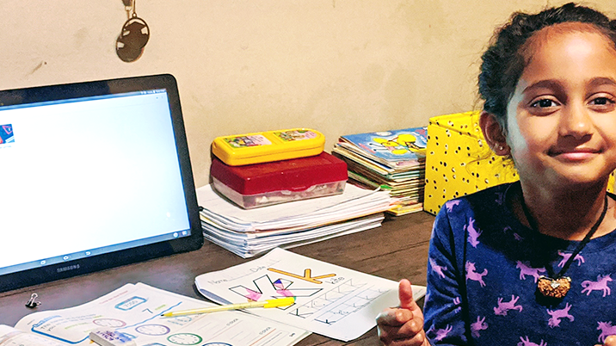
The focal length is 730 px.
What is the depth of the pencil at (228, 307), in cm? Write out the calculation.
Edge pixels: (163, 316), (294, 300)
True size parallel to the image plane: about 22.2 cm
Size in the image = sqrt((294 - 163)^2 + (316 - 300)^2) = 132 px
Depth = focal length * true size / size in the image = 730 * 22.2 / 132 = 122.8 cm
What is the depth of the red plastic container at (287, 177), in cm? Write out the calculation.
Edge pixels: (210, 182), (348, 177)
True size parallel to the image plane: about 29.7 cm
Size in the image = sqrt((348 - 210)^2 + (182 - 177)^2) = 138 px
Depth = focal length * true size / size in the image = 730 * 29.7 / 138 = 157.1 cm
